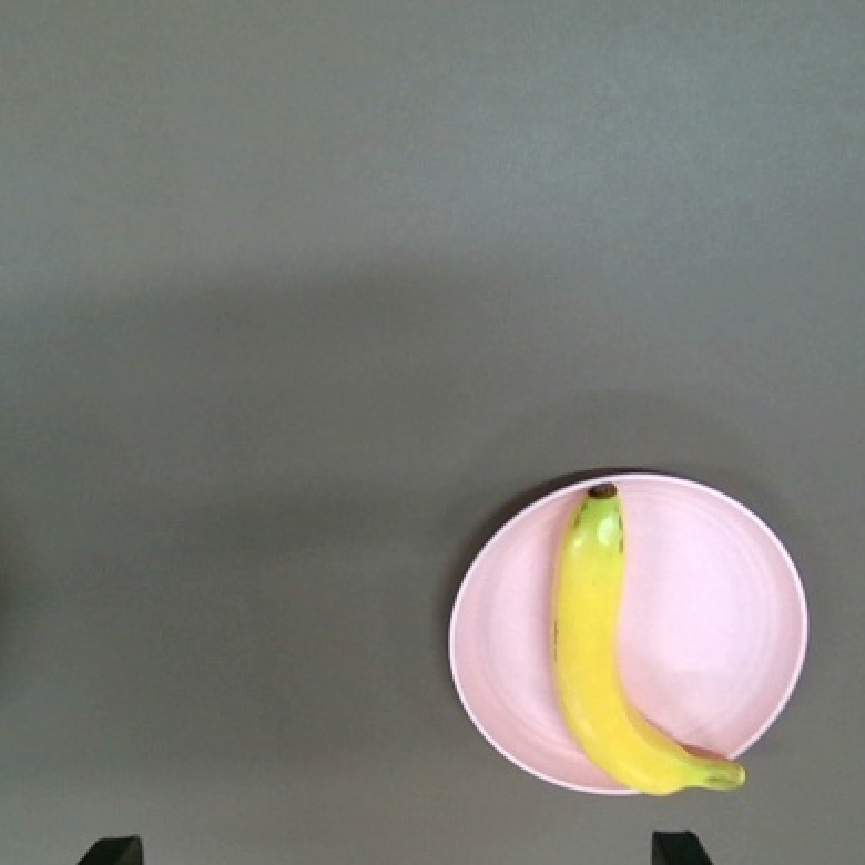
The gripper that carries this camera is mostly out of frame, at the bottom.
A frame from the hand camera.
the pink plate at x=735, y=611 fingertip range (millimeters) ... 366
